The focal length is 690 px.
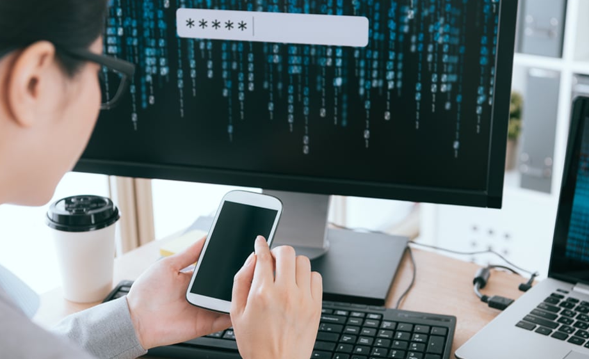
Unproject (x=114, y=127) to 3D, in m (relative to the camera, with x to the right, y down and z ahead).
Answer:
(-0.24, -0.07, 0.95)

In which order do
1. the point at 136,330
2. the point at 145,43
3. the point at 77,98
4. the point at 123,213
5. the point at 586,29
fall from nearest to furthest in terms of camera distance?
the point at 77,98
the point at 136,330
the point at 145,43
the point at 123,213
the point at 586,29

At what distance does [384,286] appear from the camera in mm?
914

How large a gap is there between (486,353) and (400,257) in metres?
0.26

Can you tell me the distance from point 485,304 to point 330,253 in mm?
228

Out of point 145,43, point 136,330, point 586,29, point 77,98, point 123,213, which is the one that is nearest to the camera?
point 77,98

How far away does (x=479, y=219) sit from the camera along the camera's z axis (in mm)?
2128

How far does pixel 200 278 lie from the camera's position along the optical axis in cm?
77

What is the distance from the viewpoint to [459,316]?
2.85 feet

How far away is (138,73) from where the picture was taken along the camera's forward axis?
0.91 metres

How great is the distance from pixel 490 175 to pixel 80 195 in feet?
1.75

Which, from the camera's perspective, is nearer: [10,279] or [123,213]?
[10,279]

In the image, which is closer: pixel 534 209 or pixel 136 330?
pixel 136 330

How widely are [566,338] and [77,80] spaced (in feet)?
1.90

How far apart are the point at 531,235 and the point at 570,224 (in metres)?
1.26

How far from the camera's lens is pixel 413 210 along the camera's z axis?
2.55 m

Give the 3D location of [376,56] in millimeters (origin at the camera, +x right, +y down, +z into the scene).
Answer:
(98, -148, 835)

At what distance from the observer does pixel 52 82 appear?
1.64 ft

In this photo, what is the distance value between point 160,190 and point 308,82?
2.52 feet

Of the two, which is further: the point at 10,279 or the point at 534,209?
the point at 534,209

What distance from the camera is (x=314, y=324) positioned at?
650mm

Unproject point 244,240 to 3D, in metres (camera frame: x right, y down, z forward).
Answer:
(-0.06, 0.07, 0.78)

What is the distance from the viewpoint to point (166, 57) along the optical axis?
0.90m
